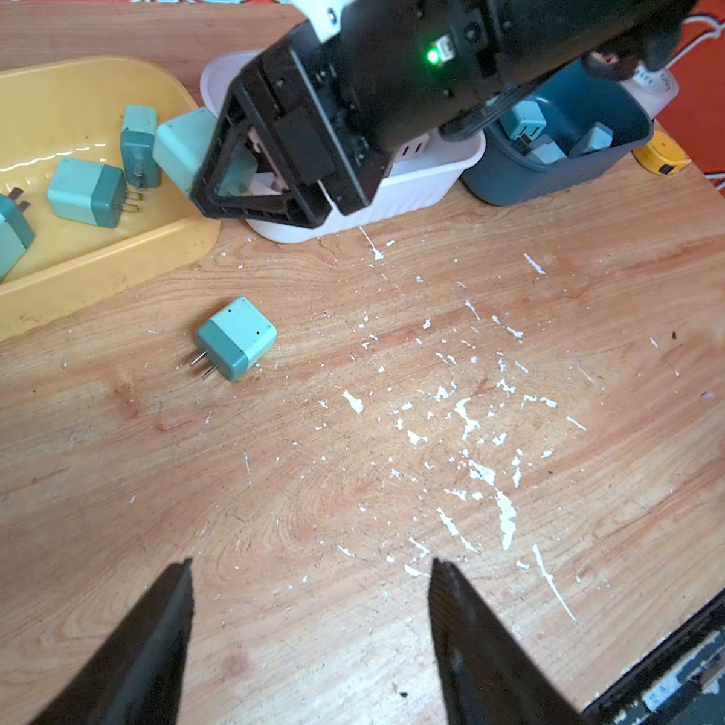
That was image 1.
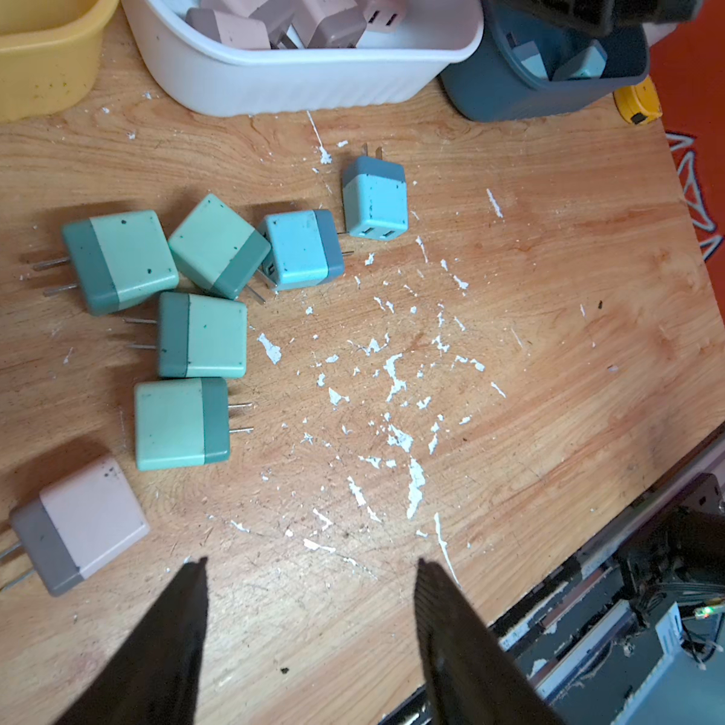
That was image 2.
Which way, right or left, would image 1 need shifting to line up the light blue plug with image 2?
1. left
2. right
2
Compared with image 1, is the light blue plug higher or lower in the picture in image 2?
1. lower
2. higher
2
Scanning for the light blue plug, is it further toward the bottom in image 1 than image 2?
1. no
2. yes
2
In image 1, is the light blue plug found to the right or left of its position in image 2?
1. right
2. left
2
